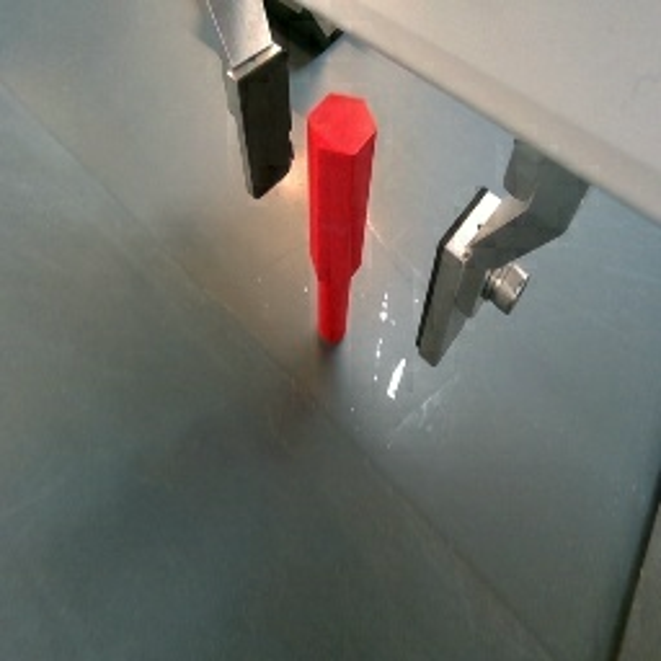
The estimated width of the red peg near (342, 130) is 2 cm.
